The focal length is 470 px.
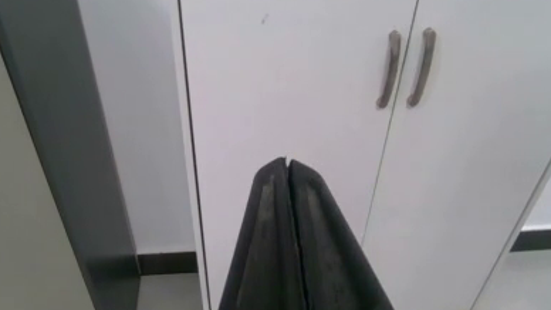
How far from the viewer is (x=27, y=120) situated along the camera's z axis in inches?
20.07

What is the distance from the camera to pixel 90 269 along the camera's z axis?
685mm

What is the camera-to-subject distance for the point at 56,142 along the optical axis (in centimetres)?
57.8

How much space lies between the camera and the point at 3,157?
0.530 m

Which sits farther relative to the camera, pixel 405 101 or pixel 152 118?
pixel 152 118

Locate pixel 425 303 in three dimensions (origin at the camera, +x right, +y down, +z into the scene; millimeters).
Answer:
(266, 265, 819)

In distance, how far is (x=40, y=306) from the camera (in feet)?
2.276

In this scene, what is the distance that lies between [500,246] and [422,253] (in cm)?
12.4

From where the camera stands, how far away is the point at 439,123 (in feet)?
1.912

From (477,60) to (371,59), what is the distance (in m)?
0.122

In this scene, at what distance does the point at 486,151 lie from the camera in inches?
24.35

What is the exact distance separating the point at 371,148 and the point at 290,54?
16.9cm

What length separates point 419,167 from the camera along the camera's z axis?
0.621 meters

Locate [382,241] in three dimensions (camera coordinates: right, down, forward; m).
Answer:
(0.161, 0.131, 0.700)

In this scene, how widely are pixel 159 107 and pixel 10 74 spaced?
0.343m

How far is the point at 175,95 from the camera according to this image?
2.628ft

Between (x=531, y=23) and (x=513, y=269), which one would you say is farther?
(x=513, y=269)

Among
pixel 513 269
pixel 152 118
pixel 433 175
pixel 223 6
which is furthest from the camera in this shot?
pixel 513 269

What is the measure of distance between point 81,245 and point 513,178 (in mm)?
616

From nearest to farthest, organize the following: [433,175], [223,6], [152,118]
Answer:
1. [223,6]
2. [433,175]
3. [152,118]

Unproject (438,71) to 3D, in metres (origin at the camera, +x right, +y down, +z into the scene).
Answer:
(0.182, -0.092, 0.540)

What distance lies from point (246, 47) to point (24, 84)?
9.54 inches

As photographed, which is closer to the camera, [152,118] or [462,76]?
[462,76]
